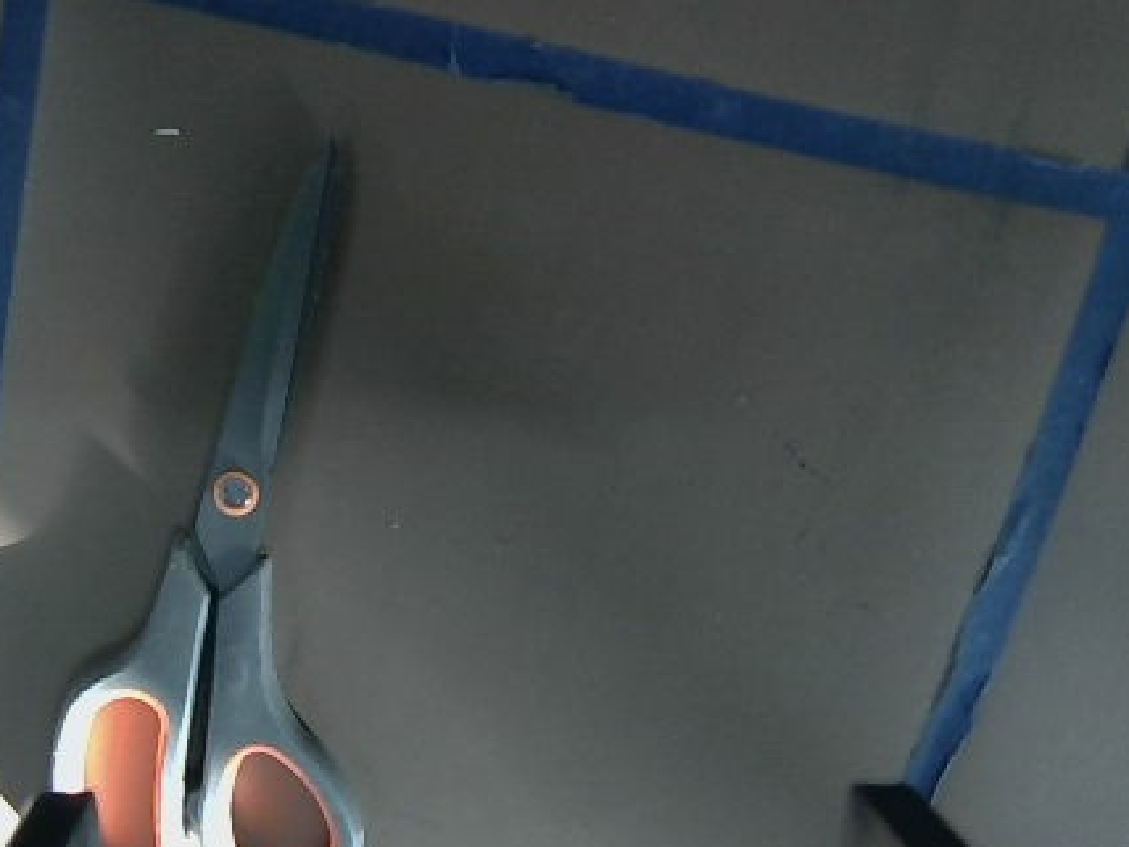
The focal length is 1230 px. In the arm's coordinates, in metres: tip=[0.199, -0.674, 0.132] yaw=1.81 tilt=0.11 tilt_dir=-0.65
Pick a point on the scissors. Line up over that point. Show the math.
Scissors: at (188, 742)
Where the gripper would land: (490, 516)
Gap right in the image: about -0.073 m
Gap up in the image: about -0.054 m
Image right, in the arm's axes = (cos(yaw), sin(yaw)) = (cos(1.81), sin(1.81)) = (-0.237, 0.972)
Image up, in the arm's axes = (-sin(yaw), cos(yaw)) = (-0.972, -0.237)
Move = gap right * image right + gap up * image up = -0.073 * (-0.237, 0.972) + (-0.054) * (-0.972, -0.237) = (0.070, -0.058) m
New position = tip + move = (0.199, -0.674) + (0.070, -0.058) = (0.269, -0.732) m
Length of the move = sqrt(0.070^2 + (-0.058)^2) = 0.091 m
Lined up before the move (within 0.02 m)? 0.091 >= 0.02, so no
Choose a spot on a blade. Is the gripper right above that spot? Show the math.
Blade: at (230, 531)
Where the gripper would land: (490, 516)
Gap right in the image: about -0.060 m
Gap up in the image: about -0.002 m
Image right, in the arm's axes = (cos(yaw), sin(yaw)) = (cos(1.81), sin(1.81)) = (-0.237, 0.972)
Image up, in the arm's axes = (-sin(yaw), cos(yaw)) = (-0.972, -0.237)
Move = gap right * image right + gap up * image up = -0.060 * (-0.237, 0.972) + (-0.002) * (-0.972, -0.237) = (0.016, -0.058) m
New position = tip + move = (0.199, -0.674) + (0.016, -0.058) = (0.215, -0.732) m
Length of the move = sqrt(0.016^2 + (-0.058)^2) = 0.060 m
Lined up (within 0.02 m)? 0.060 >= 0.02, so no
